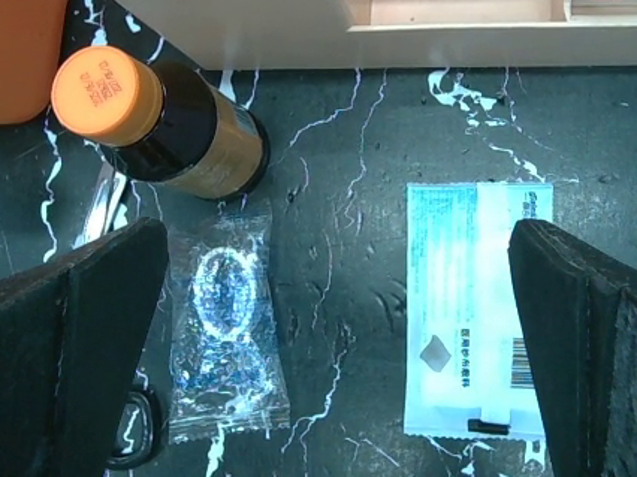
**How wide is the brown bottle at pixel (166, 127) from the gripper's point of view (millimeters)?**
42 millimeters

